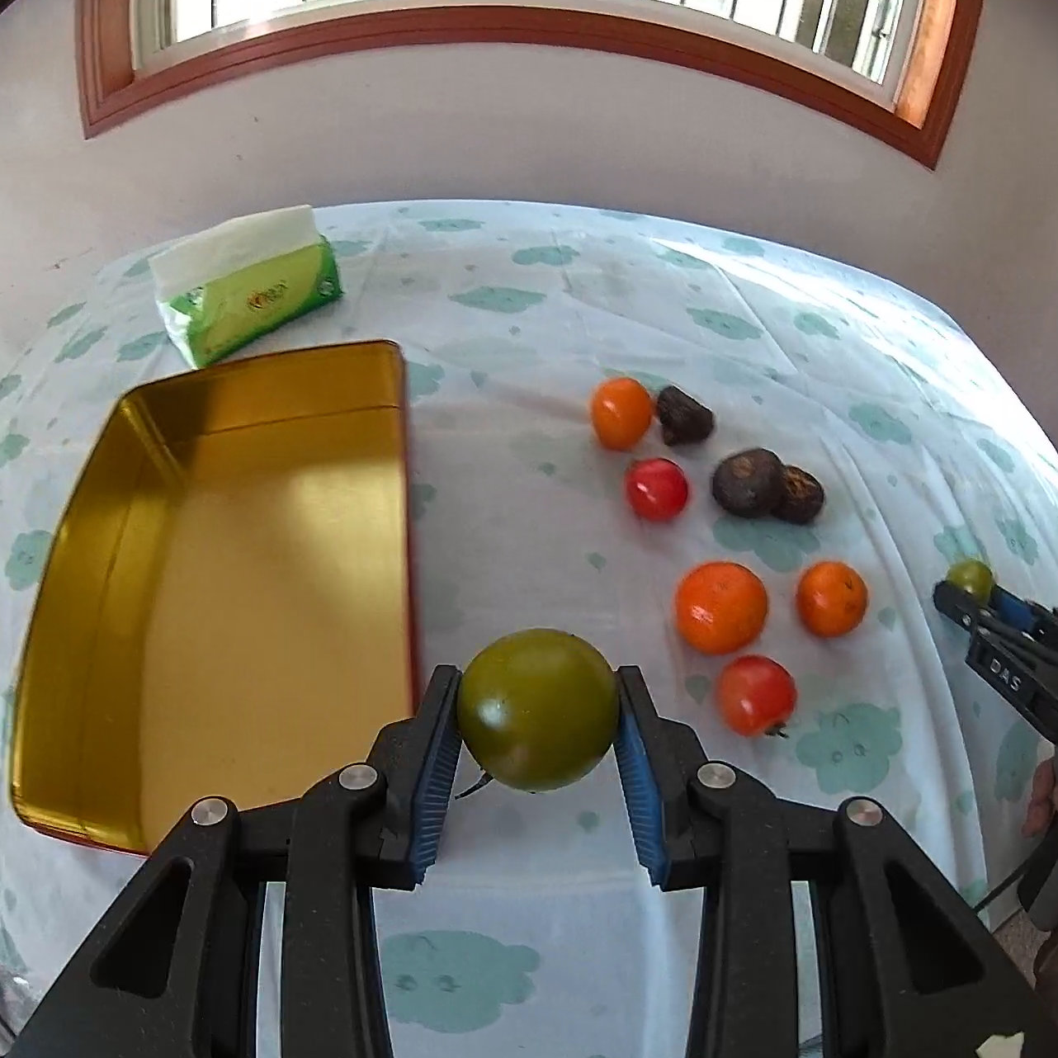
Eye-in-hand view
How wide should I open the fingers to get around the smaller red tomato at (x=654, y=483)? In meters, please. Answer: Approx. 0.031 m.
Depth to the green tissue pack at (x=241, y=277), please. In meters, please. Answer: Approx. 0.275 m.
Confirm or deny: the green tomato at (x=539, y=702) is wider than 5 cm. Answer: No.
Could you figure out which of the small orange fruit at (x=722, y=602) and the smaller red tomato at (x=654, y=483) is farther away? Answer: The smaller red tomato.
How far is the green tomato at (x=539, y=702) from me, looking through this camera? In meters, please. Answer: Approx. 0.098 m.
